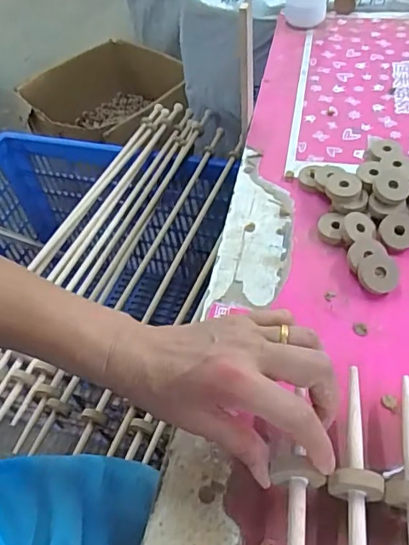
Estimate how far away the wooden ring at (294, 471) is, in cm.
32.1
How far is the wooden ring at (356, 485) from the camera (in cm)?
32.6
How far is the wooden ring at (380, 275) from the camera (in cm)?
44.5
